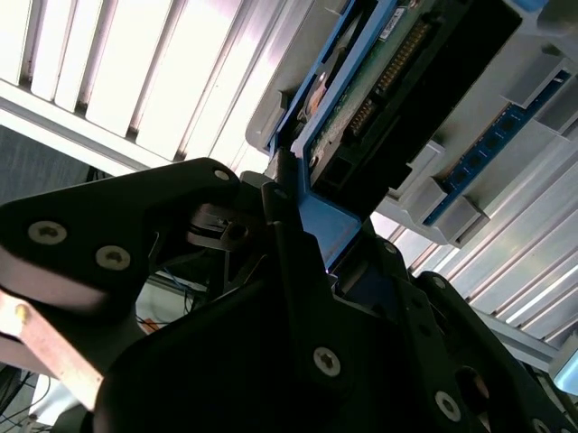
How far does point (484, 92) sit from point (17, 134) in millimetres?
1368

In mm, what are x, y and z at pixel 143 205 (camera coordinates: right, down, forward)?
(-34, -2, 83)

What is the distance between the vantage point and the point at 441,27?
97mm

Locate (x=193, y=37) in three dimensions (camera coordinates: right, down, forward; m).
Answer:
(-0.064, -0.121, 0.241)

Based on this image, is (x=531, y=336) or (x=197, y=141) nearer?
(x=197, y=141)

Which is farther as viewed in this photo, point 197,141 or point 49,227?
point 197,141

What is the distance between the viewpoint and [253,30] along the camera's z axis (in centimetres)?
23.8

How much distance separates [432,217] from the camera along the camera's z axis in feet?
0.92

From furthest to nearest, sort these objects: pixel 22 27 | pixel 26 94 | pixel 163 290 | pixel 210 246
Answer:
pixel 163 290 > pixel 26 94 > pixel 22 27 > pixel 210 246

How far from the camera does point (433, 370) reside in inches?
2.85

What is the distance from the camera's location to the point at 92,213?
75 millimetres

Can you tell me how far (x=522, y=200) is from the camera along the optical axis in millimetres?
305

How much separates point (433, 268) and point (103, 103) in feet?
1.05

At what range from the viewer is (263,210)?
110mm

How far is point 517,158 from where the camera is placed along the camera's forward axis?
0.28 meters

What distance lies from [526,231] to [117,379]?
0.36 meters

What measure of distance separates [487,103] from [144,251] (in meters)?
0.27

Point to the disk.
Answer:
(396, 63)
